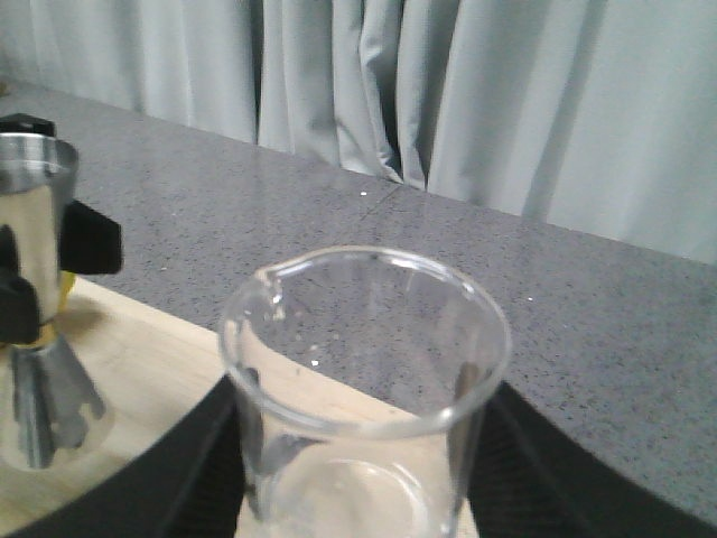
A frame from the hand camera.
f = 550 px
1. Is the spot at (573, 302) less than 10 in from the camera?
no
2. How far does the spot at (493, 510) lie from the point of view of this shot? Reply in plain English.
The spot at (493, 510) appears at a camera distance of 9 cm.
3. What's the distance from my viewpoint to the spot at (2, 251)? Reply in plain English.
The z-distance from the camera to the spot at (2, 251) is 16 cm.
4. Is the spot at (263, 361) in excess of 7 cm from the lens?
yes
